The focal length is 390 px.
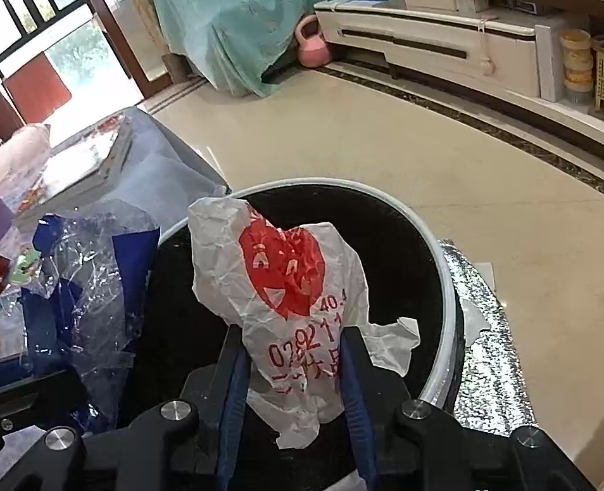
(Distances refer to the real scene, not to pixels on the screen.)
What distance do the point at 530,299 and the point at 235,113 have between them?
4.863ft

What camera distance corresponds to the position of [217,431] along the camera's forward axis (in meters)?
0.075

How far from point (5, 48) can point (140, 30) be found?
66.38 inches

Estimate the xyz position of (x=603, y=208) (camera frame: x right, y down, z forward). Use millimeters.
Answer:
(687, -79, 687)

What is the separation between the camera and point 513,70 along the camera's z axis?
0.881 metres

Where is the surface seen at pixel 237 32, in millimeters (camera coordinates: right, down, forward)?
(-290, -976, 1583)

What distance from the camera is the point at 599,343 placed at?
20.39 inches

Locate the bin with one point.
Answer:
(443, 301)

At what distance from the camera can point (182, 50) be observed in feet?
6.820

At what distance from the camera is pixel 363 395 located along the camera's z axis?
0.290ft

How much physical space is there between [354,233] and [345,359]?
11.8 cm

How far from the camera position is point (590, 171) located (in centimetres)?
77.0

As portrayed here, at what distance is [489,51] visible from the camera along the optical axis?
911 mm

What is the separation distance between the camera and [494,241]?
2.504 ft

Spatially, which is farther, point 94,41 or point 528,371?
point 94,41

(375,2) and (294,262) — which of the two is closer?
(294,262)

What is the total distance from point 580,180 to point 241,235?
0.964 metres

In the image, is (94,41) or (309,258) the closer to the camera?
(309,258)
